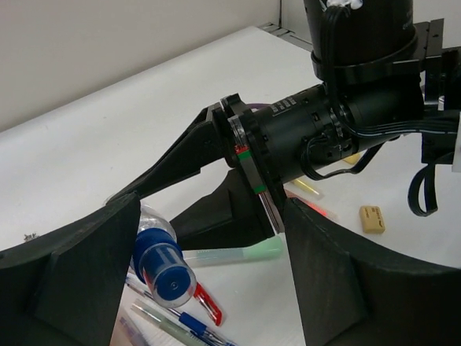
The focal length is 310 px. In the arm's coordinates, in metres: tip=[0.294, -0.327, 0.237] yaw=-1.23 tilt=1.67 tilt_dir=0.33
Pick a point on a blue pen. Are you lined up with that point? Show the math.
Blue pen: pixel (215, 340)
Going straight down, the gripper lands at: (226, 338)
Offset right in the image ≈ -0.010 m
Offset up in the image ≈ -0.003 m
Image right, in the arm's axes = (cos(yaw), sin(yaw)) = (cos(-1.23), sin(-1.23)) = (0.334, -0.942)
Image up, in the arm's axes = (-sin(yaw), cos(yaw)) = (0.942, 0.334)
Move = offset right × image right + offset up × image up = -0.010 × (0.334, -0.942) + (-0.003) × (0.942, 0.334) = (-0.006, 0.008) m
Target = tip + move = (0.294, -0.327) + (-0.006, 0.008) = (0.288, -0.319) m
Length of the move = √((-0.006)² + 0.008²) = 0.010 m
Lined up (within 0.02 m)? 0.010 < 0.02, so yes
